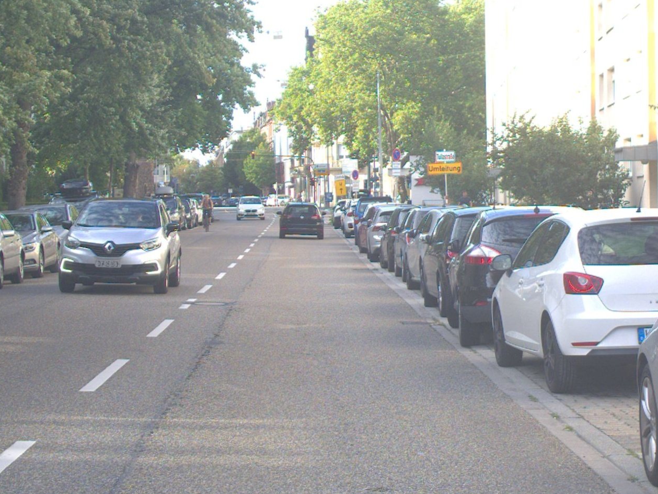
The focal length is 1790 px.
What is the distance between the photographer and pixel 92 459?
1050 centimetres

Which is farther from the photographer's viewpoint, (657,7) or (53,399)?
(657,7)

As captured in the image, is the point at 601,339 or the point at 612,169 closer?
the point at 601,339

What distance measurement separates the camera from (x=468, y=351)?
730 inches

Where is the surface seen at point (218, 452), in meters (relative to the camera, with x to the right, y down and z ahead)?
(-0.67, 1.24, 10.91)

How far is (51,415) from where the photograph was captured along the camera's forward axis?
41.6 ft

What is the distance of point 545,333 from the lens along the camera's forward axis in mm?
14906

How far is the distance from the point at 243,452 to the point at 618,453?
2280 mm

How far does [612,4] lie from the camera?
70.7 metres

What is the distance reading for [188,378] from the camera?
15.5 m

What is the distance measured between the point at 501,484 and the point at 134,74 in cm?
6370

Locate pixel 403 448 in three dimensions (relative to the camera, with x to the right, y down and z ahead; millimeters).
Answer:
(457, 1237, 11076)

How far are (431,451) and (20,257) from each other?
21509mm

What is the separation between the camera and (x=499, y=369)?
1663 cm

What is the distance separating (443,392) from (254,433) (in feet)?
9.97

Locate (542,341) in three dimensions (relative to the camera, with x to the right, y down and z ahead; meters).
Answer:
(1.82, 0.80, 15.28)

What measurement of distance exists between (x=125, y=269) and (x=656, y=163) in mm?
32978

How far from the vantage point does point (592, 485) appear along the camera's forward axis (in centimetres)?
966

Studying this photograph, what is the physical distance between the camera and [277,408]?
13294 millimetres

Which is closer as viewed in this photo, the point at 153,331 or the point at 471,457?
the point at 471,457

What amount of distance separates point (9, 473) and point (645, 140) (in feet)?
179

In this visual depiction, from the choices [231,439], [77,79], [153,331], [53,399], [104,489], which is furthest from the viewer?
[77,79]

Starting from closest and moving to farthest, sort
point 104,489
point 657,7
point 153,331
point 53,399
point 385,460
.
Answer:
point 104,489 → point 385,460 → point 53,399 → point 153,331 → point 657,7
